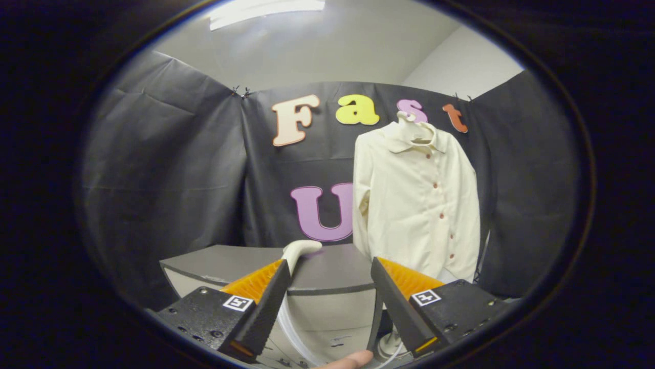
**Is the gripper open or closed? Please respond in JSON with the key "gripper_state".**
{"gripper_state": "open"}

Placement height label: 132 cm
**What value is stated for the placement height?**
The stated placement height is 132 cm.

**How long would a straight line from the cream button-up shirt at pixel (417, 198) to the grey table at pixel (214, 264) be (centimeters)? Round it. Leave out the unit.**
55

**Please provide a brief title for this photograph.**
Robot Gripper Facing a Hanging Garment

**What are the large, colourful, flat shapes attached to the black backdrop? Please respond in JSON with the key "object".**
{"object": "decorative letters"}

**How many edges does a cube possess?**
Twelve edges

